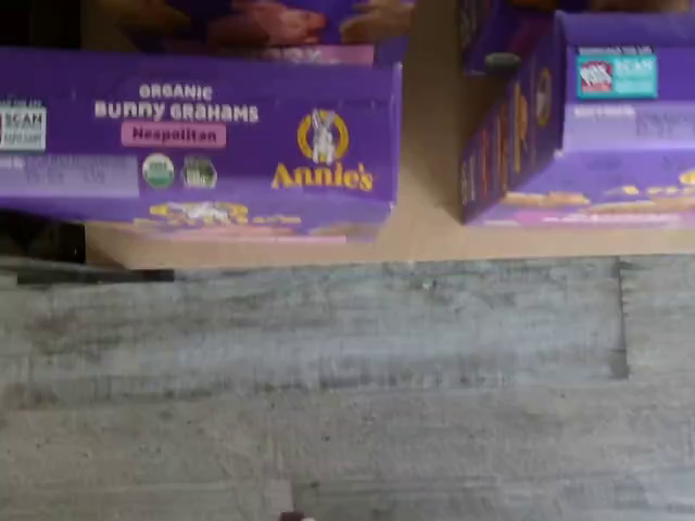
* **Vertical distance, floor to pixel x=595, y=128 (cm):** 27.1
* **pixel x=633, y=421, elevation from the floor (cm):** 0.0
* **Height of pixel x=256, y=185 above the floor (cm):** 27.4
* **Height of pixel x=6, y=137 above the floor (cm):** 27.7
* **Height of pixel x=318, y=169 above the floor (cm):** 27.4
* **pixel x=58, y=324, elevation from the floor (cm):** 0.0
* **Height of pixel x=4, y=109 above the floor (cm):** 27.7
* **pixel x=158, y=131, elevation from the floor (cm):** 27.6
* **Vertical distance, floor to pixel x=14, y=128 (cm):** 27.7
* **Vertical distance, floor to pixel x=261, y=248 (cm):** 7.4
